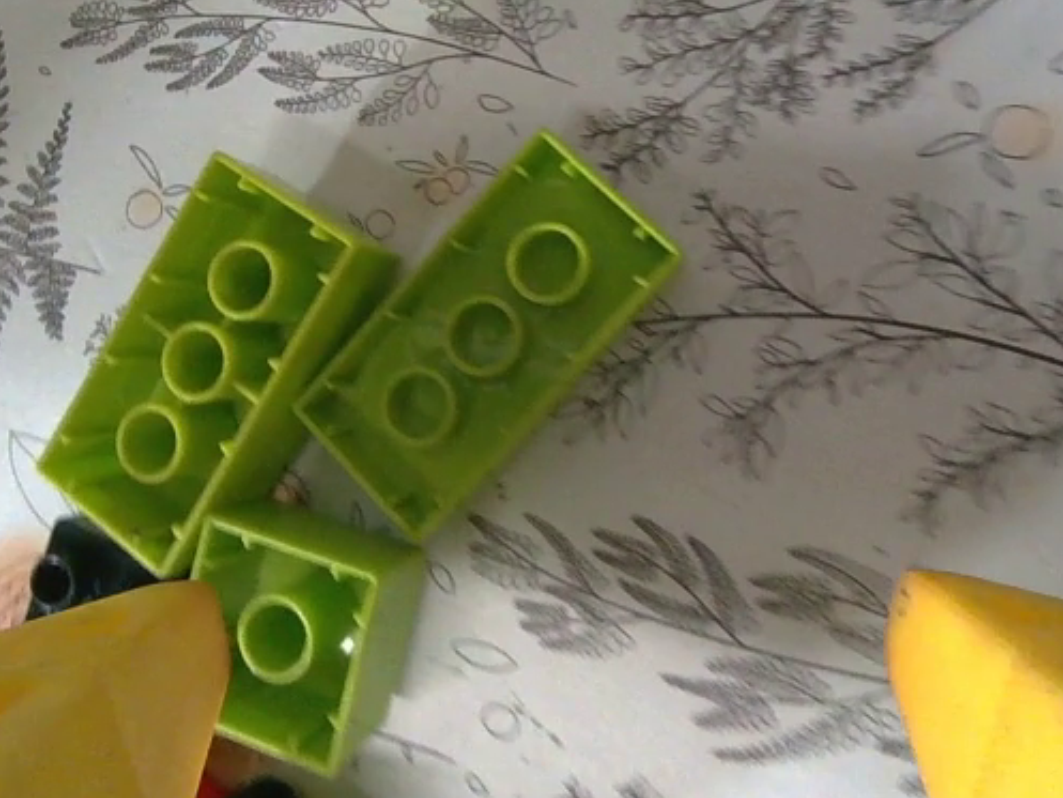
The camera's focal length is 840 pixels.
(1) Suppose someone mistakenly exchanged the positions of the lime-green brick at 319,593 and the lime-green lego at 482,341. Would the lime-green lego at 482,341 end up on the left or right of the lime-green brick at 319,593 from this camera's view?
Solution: left
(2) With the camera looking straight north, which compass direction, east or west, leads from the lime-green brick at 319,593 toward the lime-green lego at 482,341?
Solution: east
